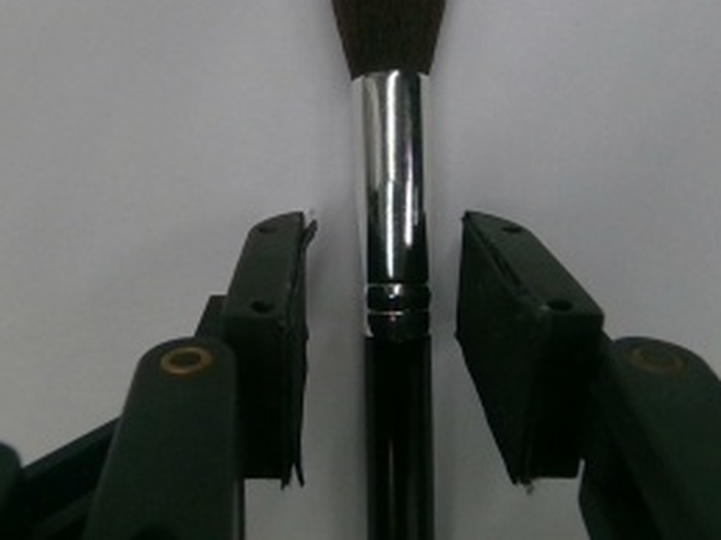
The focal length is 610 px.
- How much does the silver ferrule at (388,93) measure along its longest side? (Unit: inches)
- At full length, the silver ferrule at (388,93) measures close to 1.6 inches.
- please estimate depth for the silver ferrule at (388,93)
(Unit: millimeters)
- The silver ferrule at (388,93) is at a depth of 93 millimeters.
